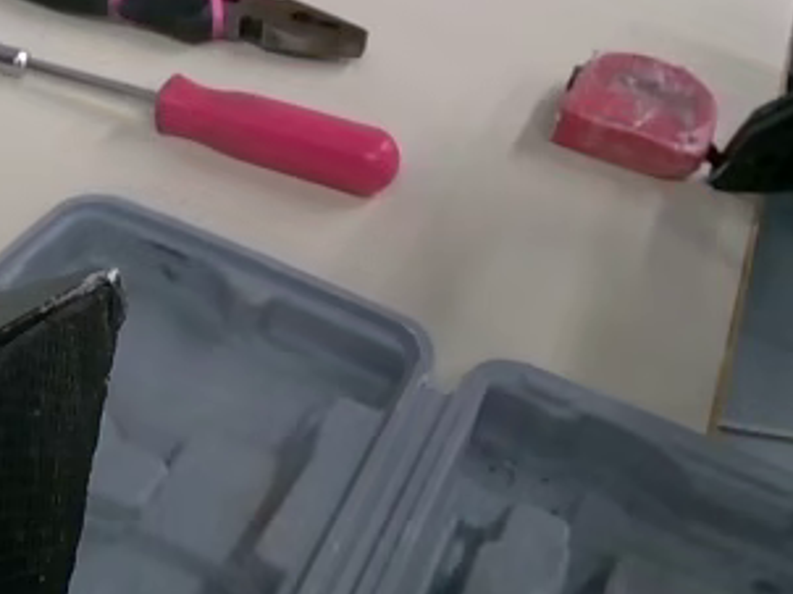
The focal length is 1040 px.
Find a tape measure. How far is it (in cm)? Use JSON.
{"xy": [636, 111], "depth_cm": 40.5}
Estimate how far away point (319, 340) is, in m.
0.292
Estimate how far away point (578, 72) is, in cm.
42.0
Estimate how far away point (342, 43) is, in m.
0.417
